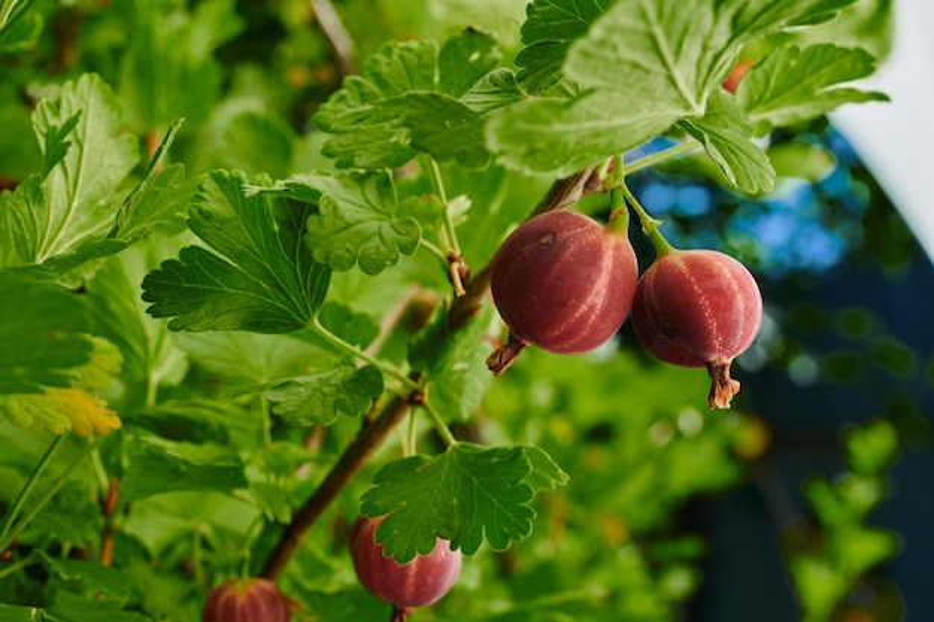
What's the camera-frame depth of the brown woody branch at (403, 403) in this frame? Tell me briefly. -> Around 0.224 m.
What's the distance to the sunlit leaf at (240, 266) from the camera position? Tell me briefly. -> Looks like 0.200 m.
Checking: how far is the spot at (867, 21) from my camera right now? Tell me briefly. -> Somewhere near 0.300 m.
